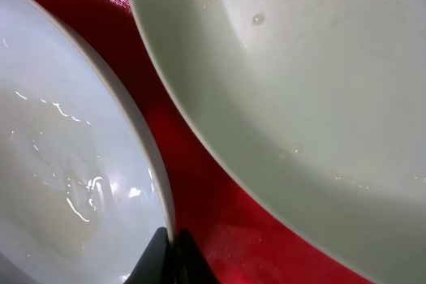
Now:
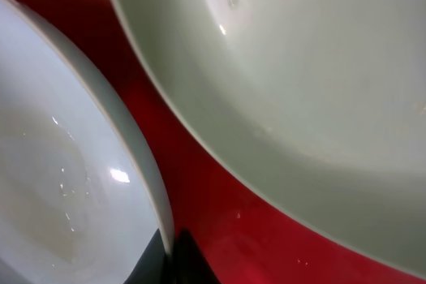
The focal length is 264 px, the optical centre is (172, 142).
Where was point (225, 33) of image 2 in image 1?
[247, 48]
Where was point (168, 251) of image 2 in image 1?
on the gripper
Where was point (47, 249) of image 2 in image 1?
[62, 263]
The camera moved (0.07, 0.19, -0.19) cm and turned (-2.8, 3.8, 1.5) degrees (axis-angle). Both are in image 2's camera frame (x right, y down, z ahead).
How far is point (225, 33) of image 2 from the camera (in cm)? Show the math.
Same point in image 1: (247, 48)
Lens distortion: small
Corrected for the turn = (247, 48) rotated by (2.8, -3.8, -1.5) degrees = (227, 33)
Shift in x = 227 - 225 = 2 px, too small to triangulate
Depth ≈ 7.9 cm
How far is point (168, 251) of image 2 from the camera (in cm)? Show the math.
Same point in image 1: it moves with the camera, so can't triangulate
Depth ≈ 7.5 cm
